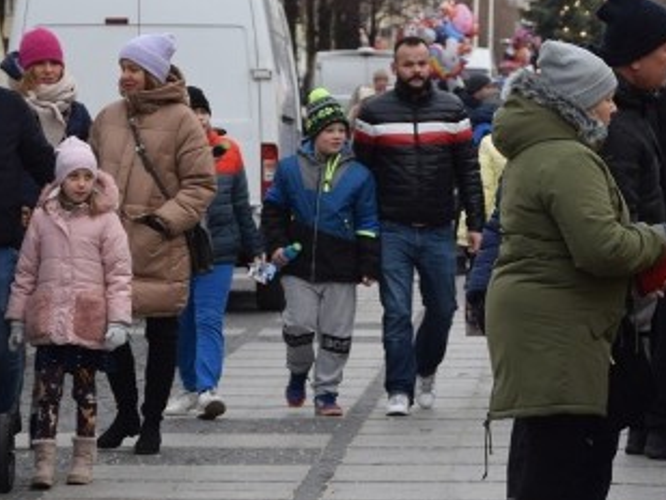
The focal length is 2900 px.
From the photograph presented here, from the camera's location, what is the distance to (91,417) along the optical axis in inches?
498

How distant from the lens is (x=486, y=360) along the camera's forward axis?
62.9 ft

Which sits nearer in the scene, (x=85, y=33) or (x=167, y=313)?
(x=167, y=313)

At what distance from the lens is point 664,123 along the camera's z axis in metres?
12.8

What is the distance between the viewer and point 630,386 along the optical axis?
28.8ft

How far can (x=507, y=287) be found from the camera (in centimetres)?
852

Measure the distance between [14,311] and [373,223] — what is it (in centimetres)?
333

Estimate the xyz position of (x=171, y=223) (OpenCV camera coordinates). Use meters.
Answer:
(-0.75, -0.12, 13.50)

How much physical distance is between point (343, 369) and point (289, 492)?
4.45 m

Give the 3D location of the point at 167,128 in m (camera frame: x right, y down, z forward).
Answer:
(-0.78, -0.57, 13.76)

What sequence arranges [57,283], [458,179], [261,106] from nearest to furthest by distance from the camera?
[57,283]
[458,179]
[261,106]

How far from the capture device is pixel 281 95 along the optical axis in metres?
23.4

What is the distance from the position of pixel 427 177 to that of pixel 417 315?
7.97m

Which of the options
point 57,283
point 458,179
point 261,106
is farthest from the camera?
point 261,106

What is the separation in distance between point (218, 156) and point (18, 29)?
25.5 ft

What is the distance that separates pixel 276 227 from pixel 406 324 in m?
0.86

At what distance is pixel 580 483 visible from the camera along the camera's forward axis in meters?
8.77

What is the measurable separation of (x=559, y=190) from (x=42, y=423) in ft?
15.4

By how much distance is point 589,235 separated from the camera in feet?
27.1

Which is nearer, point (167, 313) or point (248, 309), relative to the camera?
point (167, 313)

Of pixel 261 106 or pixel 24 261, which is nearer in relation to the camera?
pixel 24 261

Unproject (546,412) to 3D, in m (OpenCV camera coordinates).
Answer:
(0.62, 0.47, 8.42)

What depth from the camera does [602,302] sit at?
8.50 m
